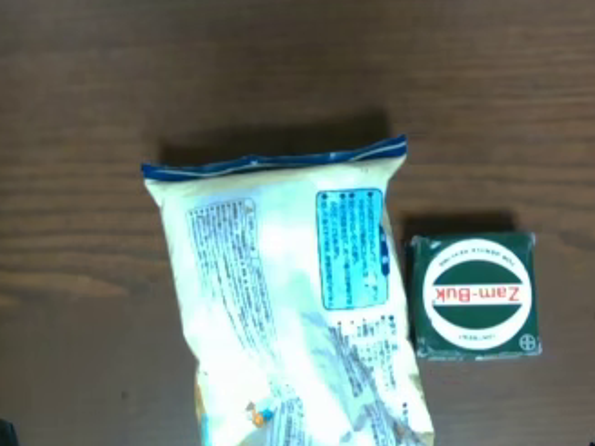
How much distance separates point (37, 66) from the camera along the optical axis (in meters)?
0.341

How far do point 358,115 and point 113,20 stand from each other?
0.497 feet

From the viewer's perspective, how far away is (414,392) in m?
0.289

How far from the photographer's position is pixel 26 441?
1.017 ft

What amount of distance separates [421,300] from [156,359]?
144 millimetres

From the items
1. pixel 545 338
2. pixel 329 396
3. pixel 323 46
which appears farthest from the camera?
pixel 323 46

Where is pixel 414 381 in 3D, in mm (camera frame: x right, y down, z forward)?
(58, 79, 290)

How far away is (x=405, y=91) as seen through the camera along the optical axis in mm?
337

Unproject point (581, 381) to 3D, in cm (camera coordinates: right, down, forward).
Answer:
(15.3, 8.6, 31.2)

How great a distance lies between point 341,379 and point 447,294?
6.9cm

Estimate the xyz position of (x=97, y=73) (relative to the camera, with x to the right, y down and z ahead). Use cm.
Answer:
(-11.4, -8.5, 34.0)

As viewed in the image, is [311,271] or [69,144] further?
[69,144]

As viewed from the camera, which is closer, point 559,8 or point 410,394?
point 410,394

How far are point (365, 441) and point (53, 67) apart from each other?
26.6 centimetres

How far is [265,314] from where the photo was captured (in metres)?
0.278

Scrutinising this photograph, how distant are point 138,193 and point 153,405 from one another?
116 millimetres

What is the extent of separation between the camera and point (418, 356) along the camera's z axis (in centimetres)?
31.6

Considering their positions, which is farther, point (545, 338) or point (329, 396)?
point (545, 338)

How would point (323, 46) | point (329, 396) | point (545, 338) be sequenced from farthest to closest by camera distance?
point (323, 46) > point (545, 338) > point (329, 396)

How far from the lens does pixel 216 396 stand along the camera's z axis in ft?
0.934

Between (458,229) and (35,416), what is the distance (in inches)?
9.87

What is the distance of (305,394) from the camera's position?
0.273 metres

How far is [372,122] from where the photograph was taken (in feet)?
1.098
